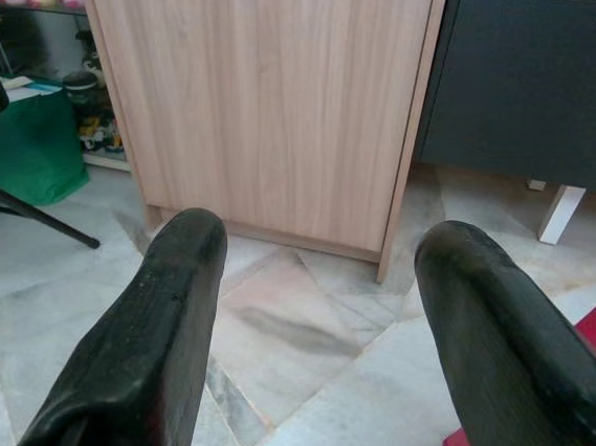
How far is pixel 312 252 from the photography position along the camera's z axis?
0.992 meters

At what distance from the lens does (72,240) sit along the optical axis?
999 mm

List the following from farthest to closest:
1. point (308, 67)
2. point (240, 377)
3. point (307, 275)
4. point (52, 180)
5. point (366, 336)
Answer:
point (52, 180) > point (307, 275) > point (366, 336) > point (240, 377) > point (308, 67)

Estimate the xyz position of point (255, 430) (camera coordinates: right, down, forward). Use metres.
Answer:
(-0.069, 0.333, 0.671)

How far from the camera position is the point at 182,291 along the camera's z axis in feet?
0.223

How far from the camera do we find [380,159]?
29.09 inches

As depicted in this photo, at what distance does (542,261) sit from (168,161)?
88.8 cm

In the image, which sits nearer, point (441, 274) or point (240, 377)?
point (441, 274)

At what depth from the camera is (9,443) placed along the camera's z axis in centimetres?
64.6

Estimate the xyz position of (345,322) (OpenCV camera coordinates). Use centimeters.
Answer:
(9.4, 19.9, 84.1)

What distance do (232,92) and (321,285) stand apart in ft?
1.437

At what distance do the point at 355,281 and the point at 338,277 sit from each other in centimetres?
3.7

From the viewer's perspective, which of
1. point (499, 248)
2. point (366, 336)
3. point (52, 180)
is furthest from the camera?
point (52, 180)

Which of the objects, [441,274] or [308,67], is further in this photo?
[308,67]

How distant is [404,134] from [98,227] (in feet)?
2.519

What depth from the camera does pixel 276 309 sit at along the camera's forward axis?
0.861 metres

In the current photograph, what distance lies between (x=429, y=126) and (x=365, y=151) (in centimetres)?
19.7

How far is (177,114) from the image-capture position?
2.612 ft

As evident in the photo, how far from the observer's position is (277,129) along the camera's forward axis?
0.757m

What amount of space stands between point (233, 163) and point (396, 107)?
0.334 meters

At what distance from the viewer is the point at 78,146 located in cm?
116.7

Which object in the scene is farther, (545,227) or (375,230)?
(545,227)

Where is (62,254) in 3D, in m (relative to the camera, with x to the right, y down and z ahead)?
(-0.544, 0.074, 0.961)
